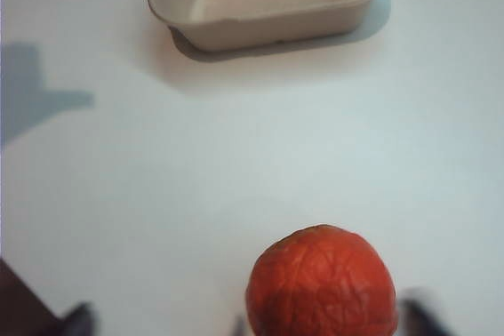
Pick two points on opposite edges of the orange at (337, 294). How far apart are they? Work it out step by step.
Physical size ≈ 7.1 cm
Edges: (245, 294), (395, 294)
Apparent size = 395 - 245 = 150 px
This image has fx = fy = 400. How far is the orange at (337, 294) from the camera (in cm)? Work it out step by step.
Depth = focal length · physical size / apparent size = 400 · 7.1 / 150 = 18.9 cm
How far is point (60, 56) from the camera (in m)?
0.362
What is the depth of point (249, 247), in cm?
26.0
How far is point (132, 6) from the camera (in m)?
0.384
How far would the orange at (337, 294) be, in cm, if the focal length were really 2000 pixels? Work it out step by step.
Depth = focal length · physical size / apparent size = 2000 · 7.1 / 150 = 94.7 cm
